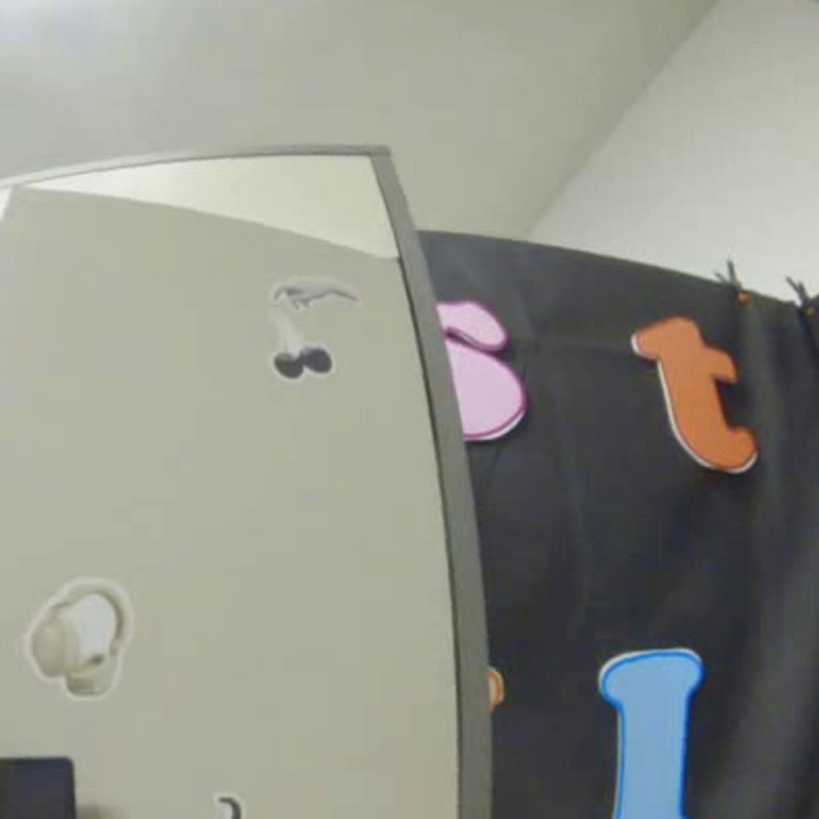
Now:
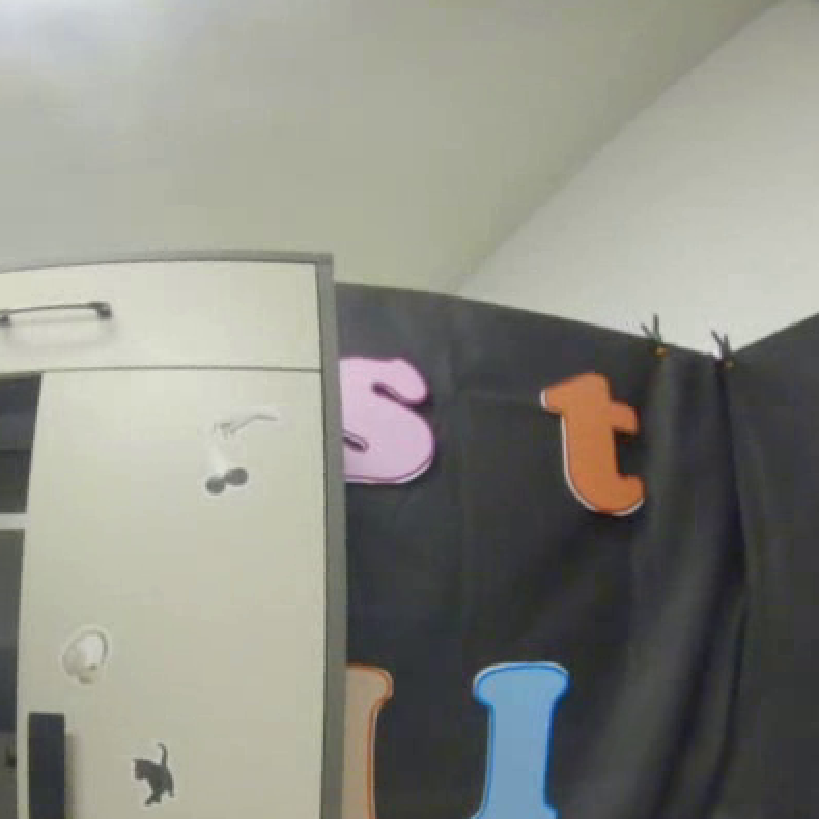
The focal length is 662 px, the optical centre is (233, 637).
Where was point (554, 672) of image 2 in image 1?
[686, 660]
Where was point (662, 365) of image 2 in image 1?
[747, 312]
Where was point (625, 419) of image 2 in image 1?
[722, 366]
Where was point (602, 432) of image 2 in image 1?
[702, 380]
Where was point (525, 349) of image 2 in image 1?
[604, 292]
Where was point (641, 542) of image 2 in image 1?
[759, 506]
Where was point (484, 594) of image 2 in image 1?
[601, 569]
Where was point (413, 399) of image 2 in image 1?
[492, 345]
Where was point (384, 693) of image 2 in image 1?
[496, 698]
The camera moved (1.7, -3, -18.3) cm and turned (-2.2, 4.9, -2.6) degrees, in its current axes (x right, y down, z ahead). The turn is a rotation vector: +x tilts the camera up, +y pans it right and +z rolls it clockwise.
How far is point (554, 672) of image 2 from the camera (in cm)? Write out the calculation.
Same point in image 1: (686, 660)
Lens distortion: too large to triangulate
Estimated depth ≈ 92.0 cm
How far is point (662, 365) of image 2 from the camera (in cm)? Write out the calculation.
Same point in image 1: (747, 312)
Lens distortion: too large to triangulate
Estimated depth ≈ 95.2 cm
